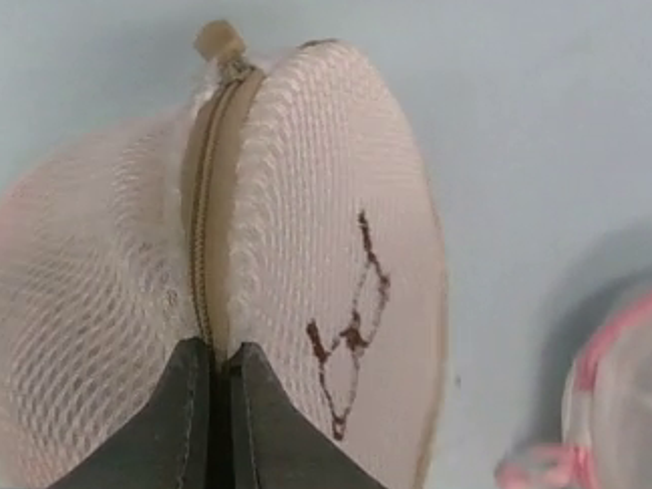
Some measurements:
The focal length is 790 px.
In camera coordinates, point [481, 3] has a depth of 410 millimeters.
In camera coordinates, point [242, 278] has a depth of 147 millimeters.
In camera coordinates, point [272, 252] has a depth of 159 millimeters.
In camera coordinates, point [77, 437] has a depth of 155 millimeters.
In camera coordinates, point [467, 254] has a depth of 385 millimeters.
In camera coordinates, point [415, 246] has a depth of 229 millimeters.
